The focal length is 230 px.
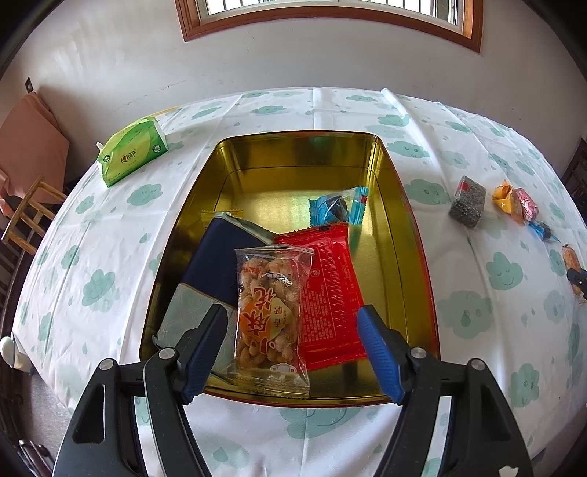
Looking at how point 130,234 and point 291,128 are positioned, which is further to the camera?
point 291,128

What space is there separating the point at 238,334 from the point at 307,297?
2.17 inches

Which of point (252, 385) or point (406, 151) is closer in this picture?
point (252, 385)

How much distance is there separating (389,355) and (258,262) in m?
0.104

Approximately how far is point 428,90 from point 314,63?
0.610 m

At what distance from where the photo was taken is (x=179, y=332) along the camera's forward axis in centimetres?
12.4

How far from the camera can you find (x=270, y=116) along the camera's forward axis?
0.351m

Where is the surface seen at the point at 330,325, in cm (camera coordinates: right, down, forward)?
(2.5, 5.0, 14.3)

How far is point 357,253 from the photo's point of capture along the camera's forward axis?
188mm

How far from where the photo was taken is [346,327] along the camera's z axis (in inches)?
5.53

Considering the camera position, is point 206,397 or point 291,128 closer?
point 206,397

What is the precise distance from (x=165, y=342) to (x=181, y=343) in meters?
0.057

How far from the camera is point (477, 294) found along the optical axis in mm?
153

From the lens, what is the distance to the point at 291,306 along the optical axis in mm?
134

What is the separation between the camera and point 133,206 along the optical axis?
10.15 inches

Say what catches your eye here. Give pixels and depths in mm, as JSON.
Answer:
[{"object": "small blue candy", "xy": [338, 209], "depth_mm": 183}, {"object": "green tissue pack", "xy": [132, 154], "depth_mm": 286}, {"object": "gold-lined tin", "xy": [415, 257], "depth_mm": 136}, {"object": "dark blue pack", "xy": [220, 264], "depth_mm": 155}, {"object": "red packet", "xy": [330, 286], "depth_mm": 157}]

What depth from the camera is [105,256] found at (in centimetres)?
21.4

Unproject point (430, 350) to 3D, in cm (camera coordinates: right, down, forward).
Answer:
(7.7, 5.6, 10.0)
